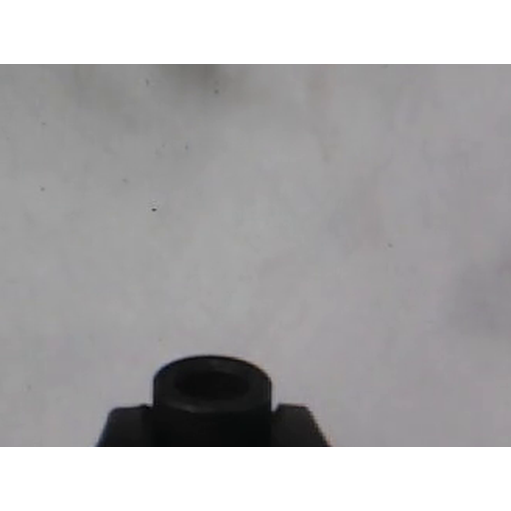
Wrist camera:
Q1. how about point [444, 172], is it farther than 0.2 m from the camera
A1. Yes

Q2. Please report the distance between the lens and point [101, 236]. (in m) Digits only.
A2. 0.327

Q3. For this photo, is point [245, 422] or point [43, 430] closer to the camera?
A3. point [245, 422]

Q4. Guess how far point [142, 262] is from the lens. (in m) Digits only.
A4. 0.324

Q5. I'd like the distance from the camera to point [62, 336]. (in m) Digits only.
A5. 0.325

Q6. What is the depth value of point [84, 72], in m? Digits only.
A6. 0.335

